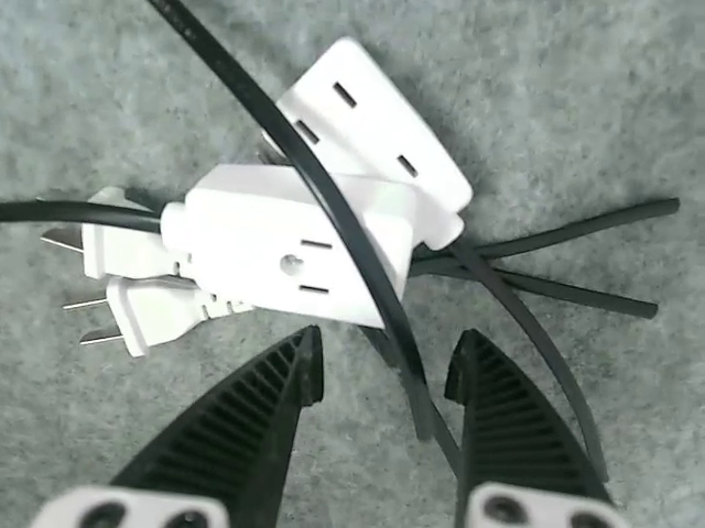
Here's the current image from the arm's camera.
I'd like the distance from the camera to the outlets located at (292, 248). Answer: 11 centimetres.
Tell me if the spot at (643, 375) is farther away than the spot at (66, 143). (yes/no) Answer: Yes.
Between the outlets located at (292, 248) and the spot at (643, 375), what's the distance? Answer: 14 centimetres.
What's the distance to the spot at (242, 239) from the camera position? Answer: 11 centimetres.
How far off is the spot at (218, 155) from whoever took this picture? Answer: 14 centimetres.
